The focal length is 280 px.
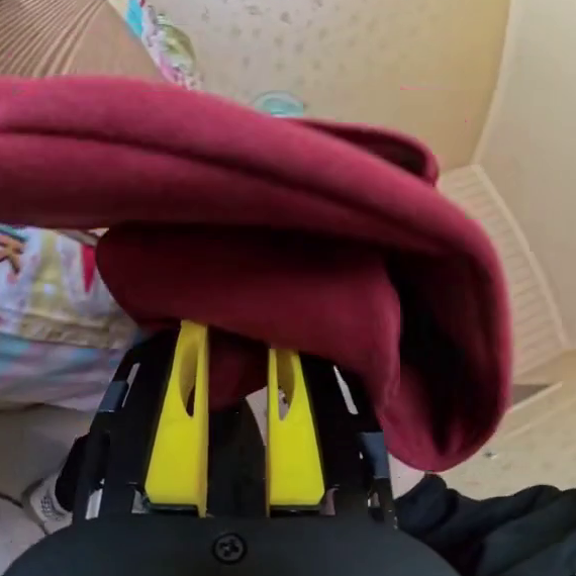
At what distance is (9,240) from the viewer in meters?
0.168

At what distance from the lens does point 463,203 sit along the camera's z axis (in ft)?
10.083

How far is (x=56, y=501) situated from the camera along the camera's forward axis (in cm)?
53.0

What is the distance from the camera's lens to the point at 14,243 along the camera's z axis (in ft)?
0.569
